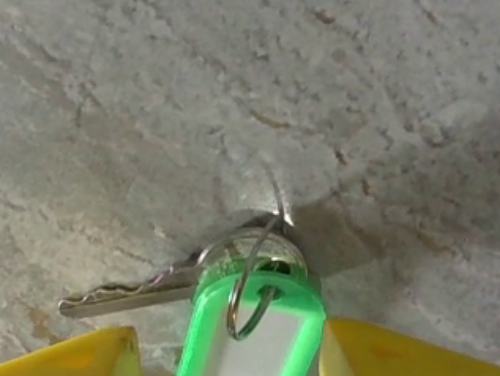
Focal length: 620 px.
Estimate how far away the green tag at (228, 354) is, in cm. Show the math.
True size: about 2.3 cm
Opposite edges: (184, 344), (306, 373)
Apparent size = sqrt((306 - 184)^2 + (373 - 344)^2) = 125 px
Distance from the camera = focal length * true size / apparent size = 620 * 2.3 / 125 = 11.4 cm
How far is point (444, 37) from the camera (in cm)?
8.3
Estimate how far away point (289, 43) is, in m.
0.083
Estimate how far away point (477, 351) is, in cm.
11.0
